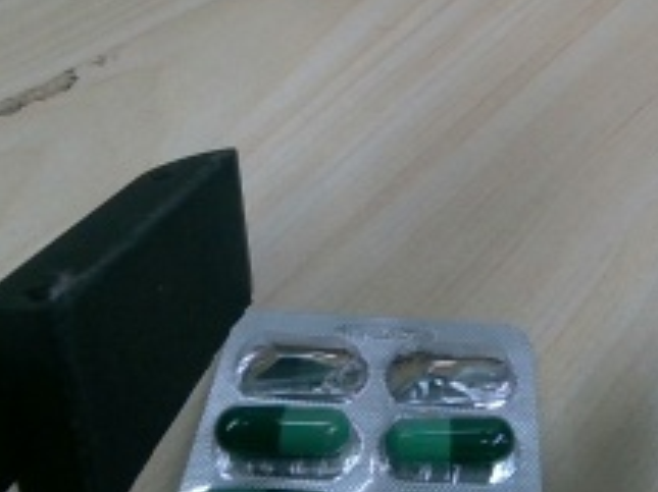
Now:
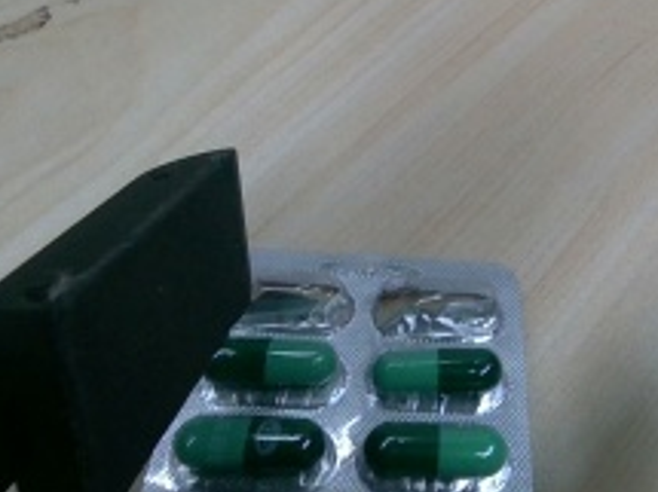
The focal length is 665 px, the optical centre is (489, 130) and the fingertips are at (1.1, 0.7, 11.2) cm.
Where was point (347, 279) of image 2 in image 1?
[362, 343]
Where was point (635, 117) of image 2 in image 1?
[648, 173]
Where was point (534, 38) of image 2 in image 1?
[547, 93]
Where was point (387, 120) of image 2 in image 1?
[401, 179]
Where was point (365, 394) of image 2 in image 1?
[378, 463]
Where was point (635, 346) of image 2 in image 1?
[648, 408]
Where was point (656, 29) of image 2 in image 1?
out of view
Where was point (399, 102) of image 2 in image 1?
[413, 160]
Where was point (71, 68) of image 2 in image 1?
[96, 130]
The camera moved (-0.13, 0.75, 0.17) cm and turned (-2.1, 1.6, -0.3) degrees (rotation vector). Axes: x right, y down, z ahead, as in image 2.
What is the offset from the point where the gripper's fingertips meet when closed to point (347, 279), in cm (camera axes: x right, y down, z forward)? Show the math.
In image 1: (362, 343)
Lens distortion: small
With the camera's turn undone = (362, 343) rotated by (2.1, -1.6, 0.3) degrees = (343, 317)
Shift in y = 317 - 279 = 38 px
Pixels from centre = 317 - 130 = 187 px
Depth = (focal length * move down - pixels from centre * move ahead) / shift = (665 * 0.75 - 187 * 0.17) / 38 = (498.75 - 31.79) / 38 = 466.96 / 38 = 12.3 cm
Right of the camera = (x - centre x) * depth / focal length = (347 - 489) * 12.3 / 665 = -2.6 cm
Down from the camera = (y - centre y) * depth / focal length = (279 - 130) * 12.3 / 665 = 2.8 cm
Offset = (right, down, depth) - fingertips = (-2.6, 2.8, 12.3) - (1.1, 0.7, 11.2) = (-3.7, 2.1, 1.1) cm
Would closing now pinch that exact spot? no
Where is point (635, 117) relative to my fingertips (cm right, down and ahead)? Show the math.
In image 1: (648, 173)
Lens distortion: small
With the camera's turn undone = (648, 173) rotated by (2.1, -1.6, 0.3) degrees = (628, 149)
Shift in y = 149 - 117 = 32 px
Pixels from centre = 149 - 130 = 19 px
Depth = (focal length * move down - pixels from centre * move ahead) / shift = (665 * 0.75 - 19 * 0.17) / 32 = (498.75 - 3.23) / 32 = 495.52 / 32 = 15.5 cm
Right of the camera = (x - centre x) * depth / focal length = (635 - 489) * 15.5 / 665 = 3.4 cm
Down from the camera = (y - centre y) * depth / focal length = (117 - 130) * 15.5 / 665 = -0.3 cm
Offset = (right, down, depth) - fingertips = (3.4, -0.3, 15.5) - (1.1, 0.7, 11.2) = (2.3, -1.0, 4.3) cm
Would closing now pinch that exact spot? no
